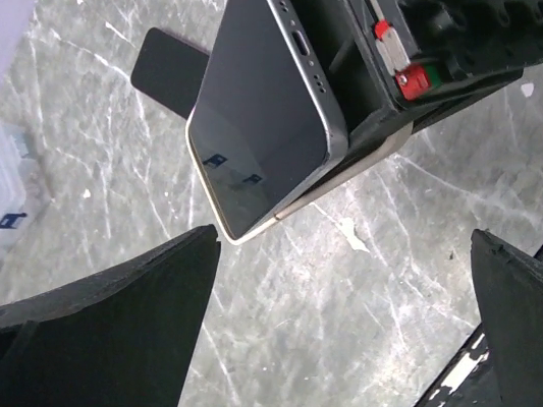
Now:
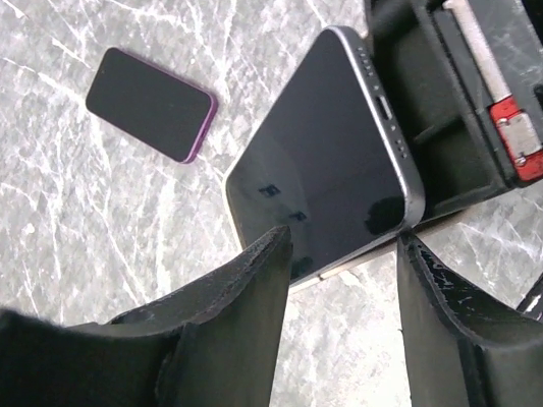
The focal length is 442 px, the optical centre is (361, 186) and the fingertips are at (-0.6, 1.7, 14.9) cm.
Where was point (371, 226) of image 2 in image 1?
[306, 163]
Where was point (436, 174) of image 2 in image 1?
[355, 105]
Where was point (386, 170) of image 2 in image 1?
[311, 108]
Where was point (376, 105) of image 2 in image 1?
[293, 41]
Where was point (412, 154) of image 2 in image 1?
[331, 88]
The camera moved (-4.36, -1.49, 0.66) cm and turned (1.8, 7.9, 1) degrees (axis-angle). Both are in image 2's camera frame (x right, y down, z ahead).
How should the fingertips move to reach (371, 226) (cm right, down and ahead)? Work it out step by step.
In image 1: (306, 163)
Lens distortion: small
Corrected for the turn = (306, 163) rotated by (-1.8, -7.9, -1) degrees = (242, 178)
Parallax in x = 242 - 371 = -129 px
Pixels from centre = 242 - 361 = -119 px
Depth = (focal length · move right - pixels from centre · move ahead) / parallax = (442 · (-4.36) - (-119) · 0.66) / (-129) = (-1927.12 - (-78.54)) / (-129) = -1848.58 / (-129) = 14.3 cm
Right of the camera = (x - centre x) · depth / focal length = (371 - 361) · 14.3 / 442 = 0.3 cm
Down from the camera = (y - centre y) · depth / focal length = (226 - 186) · 14.3 / 442 = 1.3 cm
Offset = (right, down, depth) - fingertips = (0.3, 1.3, 14.3) - (-0.6, 1.7, 14.9) = (0.9, -0.4, -0.6) cm
Between the fingers? yes
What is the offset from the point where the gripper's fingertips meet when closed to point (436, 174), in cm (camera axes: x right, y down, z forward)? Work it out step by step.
In image 1: (355, 105)
Lens distortion: small
Corrected for the turn = (355, 105) rotated by (-1.8, -7.9, -1) degrees = (292, 119)
Parallax in x = 292 - 436 = -144 px
Pixels from centre = 292 - 361 = -69 px
Depth = (focal length · move right - pixels from centre · move ahead) / parallax = (442 · (-4.36) - (-69) · 0.66) / (-144) = (-1927.12 - (-45.54)) / (-144) = -1881.58 / (-144) = 13.1 cm
Right of the camera = (x - centre x) · depth / focal length = (436 - 361) · 13.1 / 442 = 2.2 cm
Down from the camera = (y - centre y) · depth / focal length = (174 - 186) · 13.1 / 442 = -0.4 cm
Offset = (right, down, depth) - fingertips = (2.2, -0.4, 13.1) - (-0.6, 1.7, 14.9) = (2.8, -2.1, -1.8) cm
Between the fingers? no
